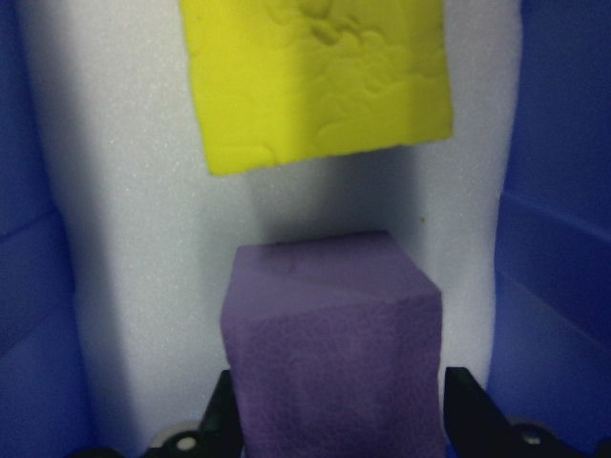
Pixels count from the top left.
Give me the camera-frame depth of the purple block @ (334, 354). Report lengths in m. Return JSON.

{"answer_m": 0.13}

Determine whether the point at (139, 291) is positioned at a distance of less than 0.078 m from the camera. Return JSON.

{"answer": false}

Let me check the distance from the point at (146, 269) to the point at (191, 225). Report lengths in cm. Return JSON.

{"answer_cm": 3}

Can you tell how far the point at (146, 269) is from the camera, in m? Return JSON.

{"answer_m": 0.19}

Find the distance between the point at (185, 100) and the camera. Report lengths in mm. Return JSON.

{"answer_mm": 170}

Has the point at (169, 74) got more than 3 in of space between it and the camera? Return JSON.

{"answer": true}

